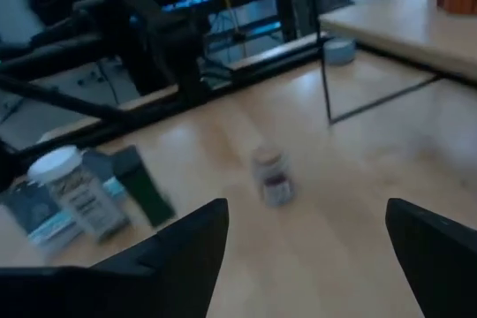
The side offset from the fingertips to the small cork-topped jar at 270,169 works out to 2.0 centimetres left.
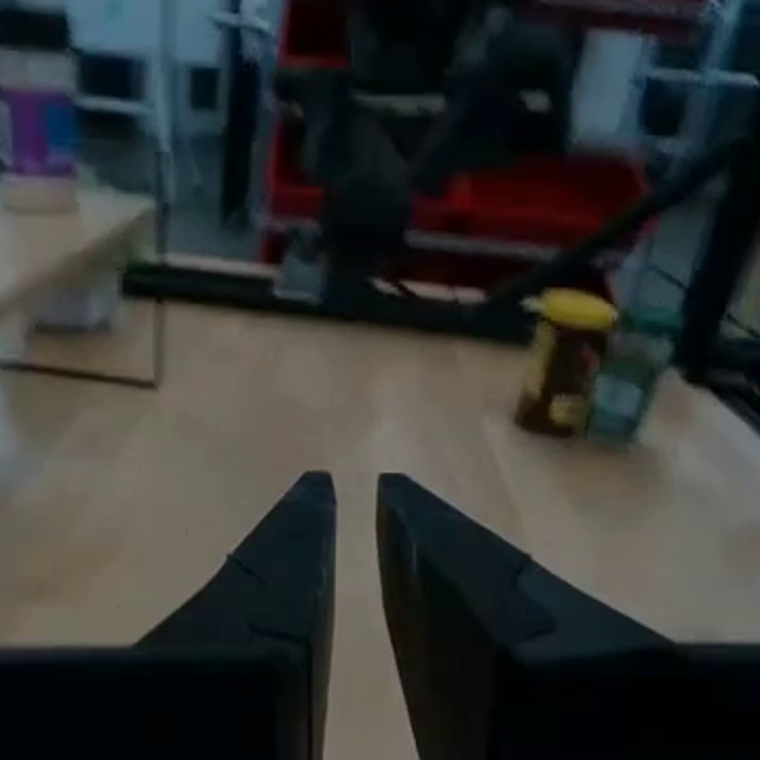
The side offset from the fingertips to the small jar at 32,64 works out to 15.5 centimetres left.
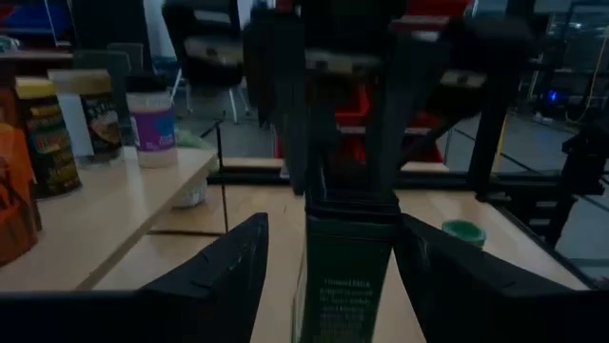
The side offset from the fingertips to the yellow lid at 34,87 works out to 24.6 centimetres left.
